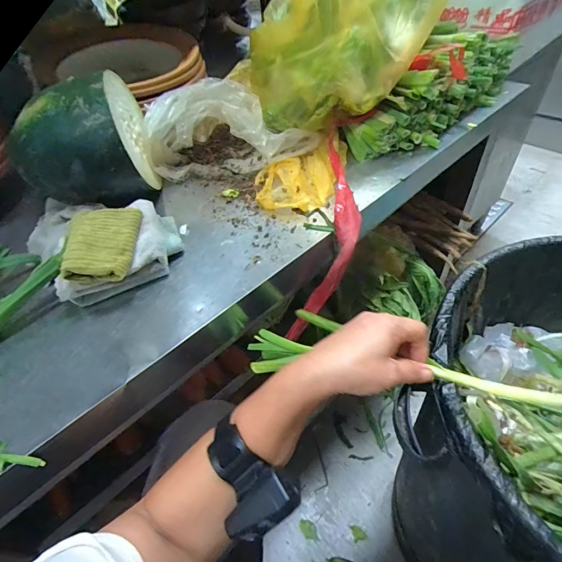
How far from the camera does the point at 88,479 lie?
0.576 meters

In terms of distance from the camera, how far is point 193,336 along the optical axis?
16.39 inches

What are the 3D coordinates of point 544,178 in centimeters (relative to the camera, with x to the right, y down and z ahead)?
(136.3, -53.3, 187.8)

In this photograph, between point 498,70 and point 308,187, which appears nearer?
point 308,187

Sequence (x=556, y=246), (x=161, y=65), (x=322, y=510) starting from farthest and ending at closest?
(x=322, y=510)
(x=161, y=65)
(x=556, y=246)

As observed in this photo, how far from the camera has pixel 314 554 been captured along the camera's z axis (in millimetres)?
906

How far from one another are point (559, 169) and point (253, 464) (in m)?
2.268

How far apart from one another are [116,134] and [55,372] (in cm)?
32.2

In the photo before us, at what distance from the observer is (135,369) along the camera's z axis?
0.391 metres

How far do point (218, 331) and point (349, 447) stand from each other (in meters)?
0.813

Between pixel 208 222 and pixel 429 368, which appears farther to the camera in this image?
pixel 208 222

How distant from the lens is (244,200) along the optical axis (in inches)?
23.07

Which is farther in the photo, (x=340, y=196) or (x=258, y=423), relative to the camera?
(x=340, y=196)

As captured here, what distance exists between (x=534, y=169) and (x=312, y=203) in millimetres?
1914

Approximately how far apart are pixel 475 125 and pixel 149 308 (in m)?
0.661

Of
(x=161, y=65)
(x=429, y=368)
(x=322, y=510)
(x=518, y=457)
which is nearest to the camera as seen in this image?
(x=429, y=368)

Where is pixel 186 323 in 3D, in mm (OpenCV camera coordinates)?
(-113, 50, 426)

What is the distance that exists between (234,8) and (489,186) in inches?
43.03

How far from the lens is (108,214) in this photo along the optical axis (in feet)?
1.576

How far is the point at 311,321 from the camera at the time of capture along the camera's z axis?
0.527 metres

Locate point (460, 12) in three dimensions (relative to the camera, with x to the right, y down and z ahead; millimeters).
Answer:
(373, -559, 755)

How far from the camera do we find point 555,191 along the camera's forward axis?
6.060 ft

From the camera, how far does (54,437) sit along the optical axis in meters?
0.345
